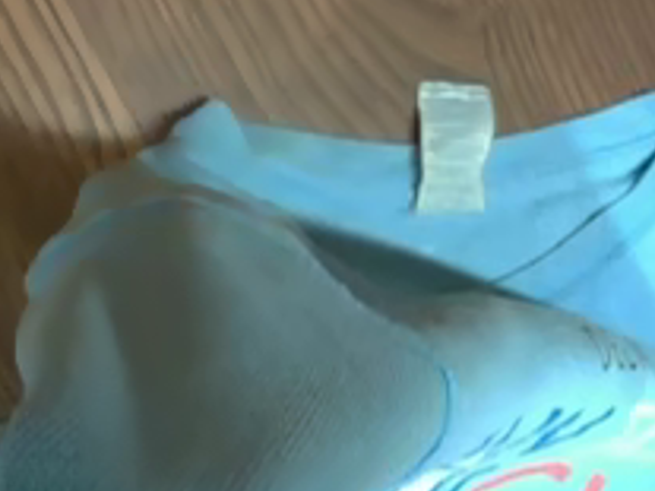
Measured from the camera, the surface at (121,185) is 34.4 cm away.
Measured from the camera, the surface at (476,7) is 39.5 cm away.
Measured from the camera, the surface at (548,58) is 40.6 cm away.
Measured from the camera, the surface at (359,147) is 38.0 cm away.
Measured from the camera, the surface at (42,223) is 34.0 cm away.
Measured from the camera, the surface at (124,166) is 34.9 cm away.
